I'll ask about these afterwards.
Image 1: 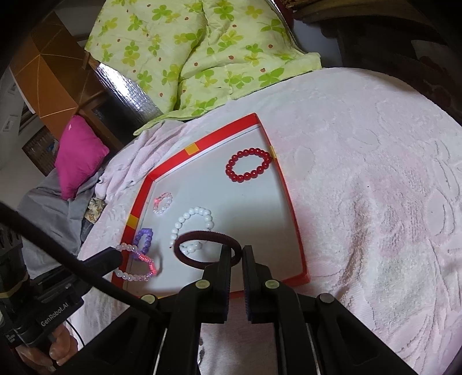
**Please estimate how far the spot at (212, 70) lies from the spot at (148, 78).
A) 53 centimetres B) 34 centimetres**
B

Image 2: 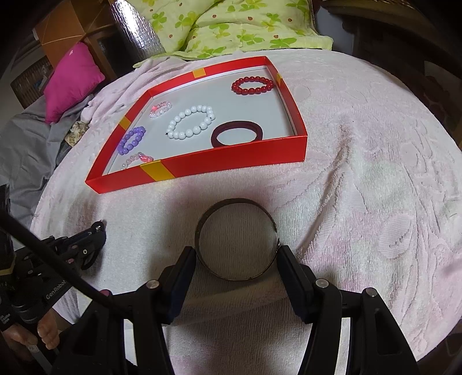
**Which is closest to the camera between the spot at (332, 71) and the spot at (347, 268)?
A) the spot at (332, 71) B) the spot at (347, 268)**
B

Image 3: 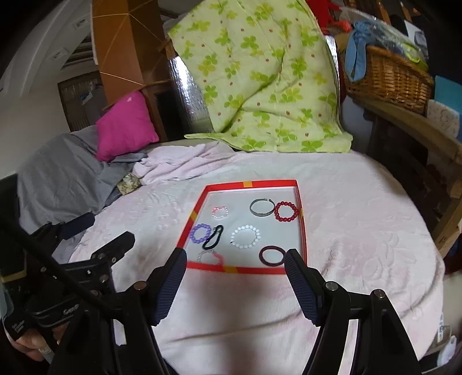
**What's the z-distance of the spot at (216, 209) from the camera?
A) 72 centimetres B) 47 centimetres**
B

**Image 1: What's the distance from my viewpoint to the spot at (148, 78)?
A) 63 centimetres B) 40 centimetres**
A

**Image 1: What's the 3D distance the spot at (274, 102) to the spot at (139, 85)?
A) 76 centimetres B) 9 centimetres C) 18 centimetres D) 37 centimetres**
A

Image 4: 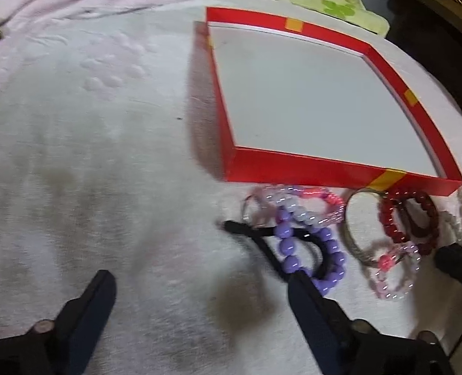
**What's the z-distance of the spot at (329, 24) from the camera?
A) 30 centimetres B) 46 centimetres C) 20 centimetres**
B

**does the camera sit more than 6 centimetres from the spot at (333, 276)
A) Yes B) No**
A

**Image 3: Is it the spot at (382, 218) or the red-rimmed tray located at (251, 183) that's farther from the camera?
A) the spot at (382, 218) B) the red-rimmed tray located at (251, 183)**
B

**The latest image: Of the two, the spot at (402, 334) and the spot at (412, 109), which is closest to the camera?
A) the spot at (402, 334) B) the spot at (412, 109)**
A

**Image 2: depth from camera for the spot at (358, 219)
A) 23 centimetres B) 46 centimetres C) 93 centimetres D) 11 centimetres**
D

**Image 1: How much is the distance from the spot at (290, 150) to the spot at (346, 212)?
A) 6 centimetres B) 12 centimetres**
B

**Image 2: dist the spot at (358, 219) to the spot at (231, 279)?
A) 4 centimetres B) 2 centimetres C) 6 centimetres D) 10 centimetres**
D

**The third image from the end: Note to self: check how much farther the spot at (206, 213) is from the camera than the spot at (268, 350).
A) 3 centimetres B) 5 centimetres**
B

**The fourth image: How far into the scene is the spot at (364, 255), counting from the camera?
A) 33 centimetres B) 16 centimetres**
B

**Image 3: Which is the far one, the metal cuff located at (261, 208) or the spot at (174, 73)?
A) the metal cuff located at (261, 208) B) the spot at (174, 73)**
B

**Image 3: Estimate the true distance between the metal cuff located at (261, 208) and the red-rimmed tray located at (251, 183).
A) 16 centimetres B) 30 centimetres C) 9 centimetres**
C

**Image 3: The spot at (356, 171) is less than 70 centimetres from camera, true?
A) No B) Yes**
B

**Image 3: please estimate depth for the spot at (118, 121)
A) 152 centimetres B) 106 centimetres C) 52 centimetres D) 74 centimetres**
D

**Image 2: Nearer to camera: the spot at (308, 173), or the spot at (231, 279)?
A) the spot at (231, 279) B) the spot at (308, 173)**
A

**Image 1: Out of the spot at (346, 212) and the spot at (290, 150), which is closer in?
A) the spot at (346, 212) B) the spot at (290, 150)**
A

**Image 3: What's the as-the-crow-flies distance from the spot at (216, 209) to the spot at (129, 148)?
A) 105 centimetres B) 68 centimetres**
B

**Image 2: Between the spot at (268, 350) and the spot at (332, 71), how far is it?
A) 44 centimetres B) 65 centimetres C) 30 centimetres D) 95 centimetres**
A

